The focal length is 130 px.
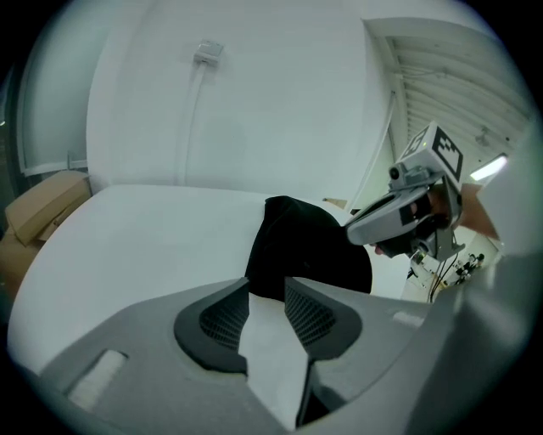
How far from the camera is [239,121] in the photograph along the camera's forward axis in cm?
44.0

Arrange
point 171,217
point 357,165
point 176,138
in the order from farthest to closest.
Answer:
point 357,165
point 176,138
point 171,217

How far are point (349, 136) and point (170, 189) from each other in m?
1.26

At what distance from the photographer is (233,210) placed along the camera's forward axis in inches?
14.62

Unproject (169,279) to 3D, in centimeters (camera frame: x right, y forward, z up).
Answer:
(-14.4, 14.6, -9.3)

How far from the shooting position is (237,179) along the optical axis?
0.57 meters

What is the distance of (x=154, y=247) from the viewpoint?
0.582 feet

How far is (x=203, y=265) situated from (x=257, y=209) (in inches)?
10.41

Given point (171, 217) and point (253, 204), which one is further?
point (253, 204)

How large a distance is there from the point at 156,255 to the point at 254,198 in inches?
14.95

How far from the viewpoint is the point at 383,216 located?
0.341 feet

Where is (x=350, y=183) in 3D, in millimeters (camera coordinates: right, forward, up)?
(958, 1331, 369)

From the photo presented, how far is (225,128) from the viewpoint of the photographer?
428 mm

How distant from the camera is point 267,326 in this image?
5.36 inches

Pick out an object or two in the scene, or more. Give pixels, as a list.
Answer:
- bag [305,246]

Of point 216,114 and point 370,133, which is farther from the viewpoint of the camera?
point 370,133

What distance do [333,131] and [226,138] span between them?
0.74 meters

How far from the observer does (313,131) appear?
656 millimetres
